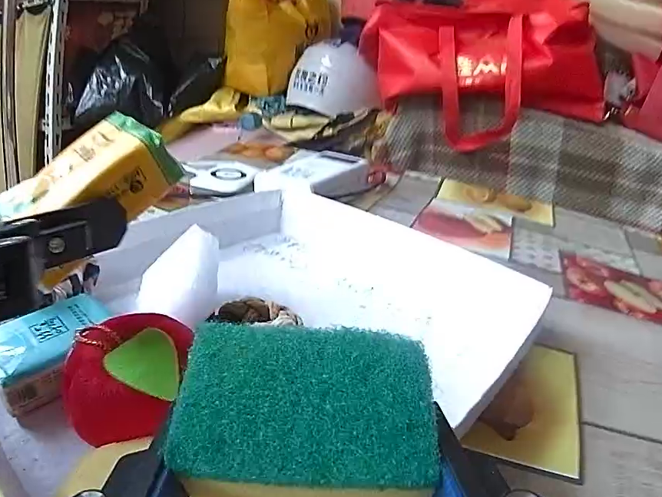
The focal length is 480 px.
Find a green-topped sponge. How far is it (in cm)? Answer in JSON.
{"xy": [290, 421], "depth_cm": 9.8}
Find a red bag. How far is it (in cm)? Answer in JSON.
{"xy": [521, 43], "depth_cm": 58.5}
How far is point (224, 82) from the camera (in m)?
0.955
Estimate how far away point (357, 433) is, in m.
0.096
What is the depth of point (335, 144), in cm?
83.8
